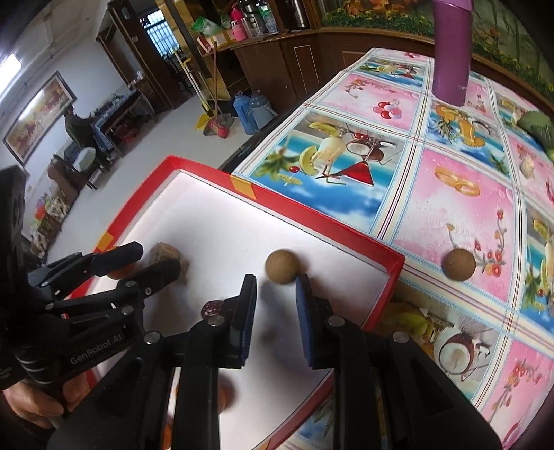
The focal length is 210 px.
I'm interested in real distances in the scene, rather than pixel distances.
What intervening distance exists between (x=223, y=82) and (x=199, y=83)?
1.173 feet

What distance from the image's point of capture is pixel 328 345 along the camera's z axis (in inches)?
2.67

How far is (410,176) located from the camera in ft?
0.533

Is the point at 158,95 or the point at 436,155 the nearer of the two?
the point at 436,155

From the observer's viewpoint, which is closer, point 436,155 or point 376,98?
point 436,155

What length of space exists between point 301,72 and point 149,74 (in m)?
2.754

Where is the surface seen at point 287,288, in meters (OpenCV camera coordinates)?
(0.008, 0.038, 0.131)

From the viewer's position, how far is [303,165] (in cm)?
19.8

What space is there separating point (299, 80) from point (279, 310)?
4.709ft

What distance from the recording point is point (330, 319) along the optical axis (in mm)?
77

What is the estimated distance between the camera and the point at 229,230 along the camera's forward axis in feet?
0.552

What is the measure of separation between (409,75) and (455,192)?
0.945 ft

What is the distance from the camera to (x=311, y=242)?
5.60 inches

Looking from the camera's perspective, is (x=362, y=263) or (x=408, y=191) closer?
(x=362, y=263)

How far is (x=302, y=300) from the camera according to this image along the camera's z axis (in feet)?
0.308

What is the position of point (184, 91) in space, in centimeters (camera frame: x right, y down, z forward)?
(-154.8, -236.4, 289.0)

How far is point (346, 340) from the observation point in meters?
0.064

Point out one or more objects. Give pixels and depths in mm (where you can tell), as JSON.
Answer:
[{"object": "purple tumbler", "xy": [450, 52]}, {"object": "person", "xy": [74, 128]}, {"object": "patterned tablecloth", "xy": [467, 194]}, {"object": "brown ball", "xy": [282, 267], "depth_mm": 124}]
